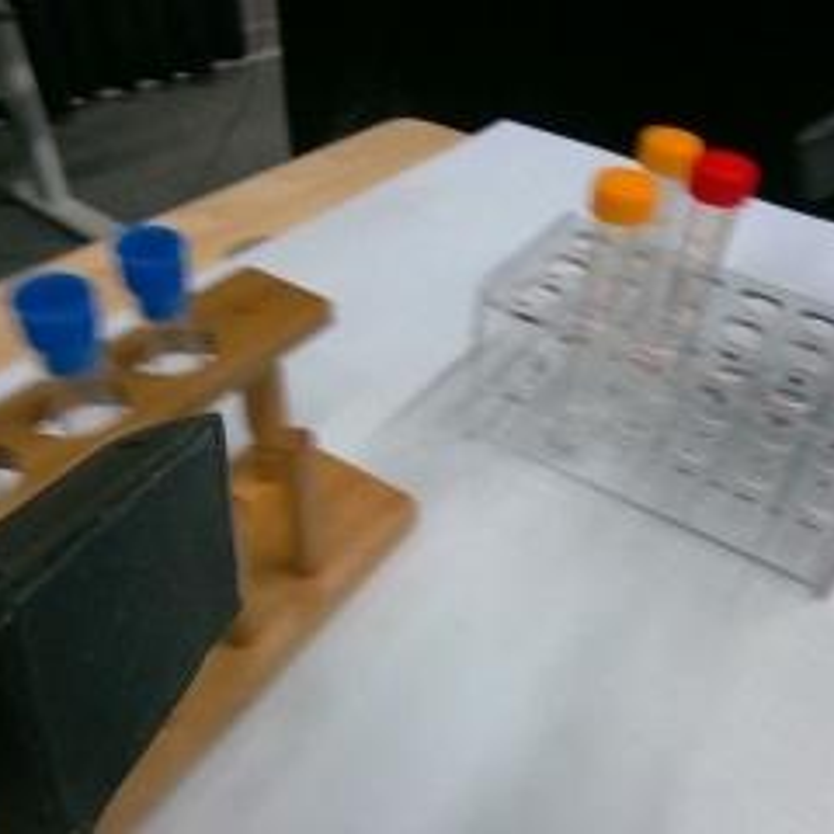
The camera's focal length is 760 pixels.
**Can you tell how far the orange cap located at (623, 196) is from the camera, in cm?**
23.2 cm

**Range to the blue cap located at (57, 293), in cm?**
16.0 cm

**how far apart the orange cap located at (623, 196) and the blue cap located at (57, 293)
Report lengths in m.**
0.155 m

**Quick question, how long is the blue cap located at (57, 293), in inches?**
0.8 in

